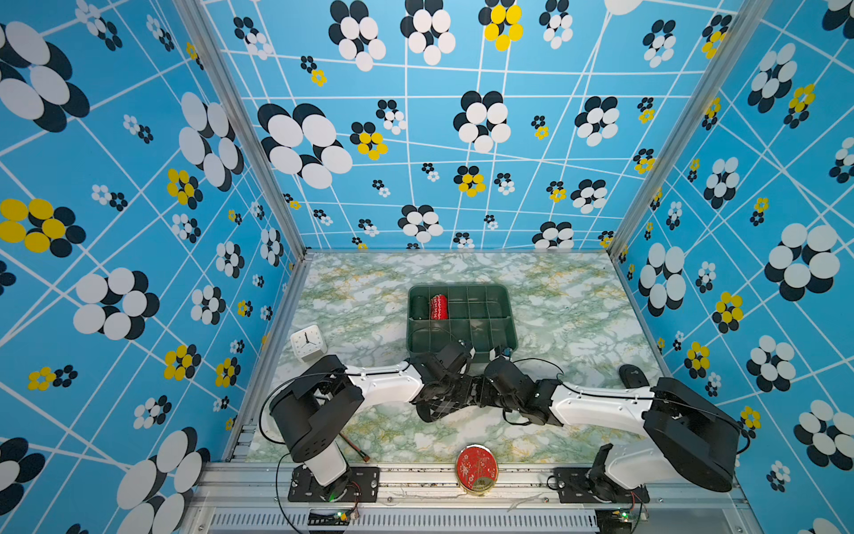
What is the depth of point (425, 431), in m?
0.829
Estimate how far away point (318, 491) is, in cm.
69.1
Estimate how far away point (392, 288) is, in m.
1.120
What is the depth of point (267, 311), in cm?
105.0
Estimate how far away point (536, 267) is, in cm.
118.0
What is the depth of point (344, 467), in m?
0.635
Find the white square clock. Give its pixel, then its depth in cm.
(308, 344), 95.3 cm
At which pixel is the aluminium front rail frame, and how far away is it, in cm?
(267, 506), 72.0 cm
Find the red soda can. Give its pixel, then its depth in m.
(439, 305), 1.000 m
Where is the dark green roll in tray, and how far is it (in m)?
(420, 302), 1.022 m
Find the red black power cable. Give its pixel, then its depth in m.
(366, 458), 0.789 m
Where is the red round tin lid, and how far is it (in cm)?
(477, 467), 74.7 cm
